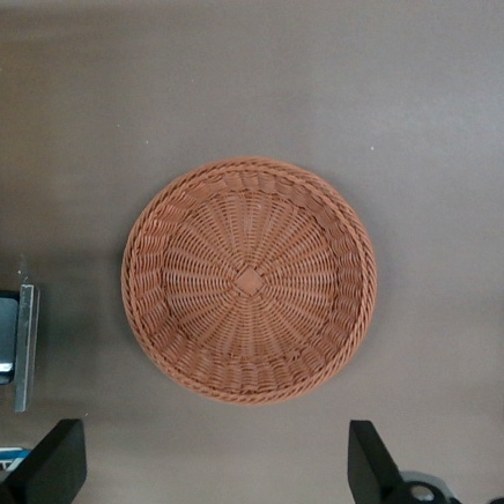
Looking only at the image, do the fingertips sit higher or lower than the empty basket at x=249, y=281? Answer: Lower.
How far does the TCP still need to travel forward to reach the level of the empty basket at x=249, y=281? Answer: 0.397 m.
